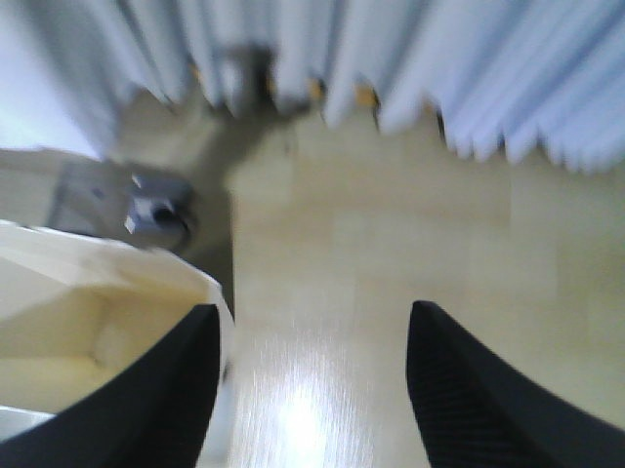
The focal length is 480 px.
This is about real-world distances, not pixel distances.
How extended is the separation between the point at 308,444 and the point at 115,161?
718 millimetres

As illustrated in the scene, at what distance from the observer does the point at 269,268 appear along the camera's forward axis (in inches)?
40.62

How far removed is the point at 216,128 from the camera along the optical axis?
3.636 ft

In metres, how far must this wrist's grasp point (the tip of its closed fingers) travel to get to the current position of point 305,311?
0.91

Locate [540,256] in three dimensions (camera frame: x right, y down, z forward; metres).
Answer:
(0.504, 0.088, 1.091)

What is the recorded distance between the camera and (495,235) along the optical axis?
3.597 ft

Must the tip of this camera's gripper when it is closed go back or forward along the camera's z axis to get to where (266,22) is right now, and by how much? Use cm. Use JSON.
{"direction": "forward", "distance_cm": 73.0}

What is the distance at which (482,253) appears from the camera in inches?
42.59

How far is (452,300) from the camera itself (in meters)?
1.05

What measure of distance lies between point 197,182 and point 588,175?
910 mm

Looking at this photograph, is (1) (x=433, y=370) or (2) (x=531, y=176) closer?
(1) (x=433, y=370)

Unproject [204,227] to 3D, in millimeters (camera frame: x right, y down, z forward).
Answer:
(-240, 21, 1046)

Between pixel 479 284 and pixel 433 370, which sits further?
pixel 479 284

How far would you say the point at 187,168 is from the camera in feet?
3.53

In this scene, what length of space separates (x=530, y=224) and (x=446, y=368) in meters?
1.12

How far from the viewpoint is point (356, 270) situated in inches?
41.23

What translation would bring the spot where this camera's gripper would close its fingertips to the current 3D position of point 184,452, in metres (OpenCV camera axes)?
(-0.025, 0.014, -0.029)

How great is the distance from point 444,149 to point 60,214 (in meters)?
0.87

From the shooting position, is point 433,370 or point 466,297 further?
point 466,297

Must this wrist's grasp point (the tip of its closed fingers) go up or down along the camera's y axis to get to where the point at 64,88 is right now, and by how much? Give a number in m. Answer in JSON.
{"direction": "up", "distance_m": 0.244}

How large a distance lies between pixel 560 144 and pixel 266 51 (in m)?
0.67

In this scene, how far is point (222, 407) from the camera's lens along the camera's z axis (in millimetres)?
948

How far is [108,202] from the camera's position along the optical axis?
1.04 metres

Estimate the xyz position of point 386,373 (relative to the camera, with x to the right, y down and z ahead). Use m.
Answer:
(0.145, 0.321, 0.992)

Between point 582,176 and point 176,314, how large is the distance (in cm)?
96.9
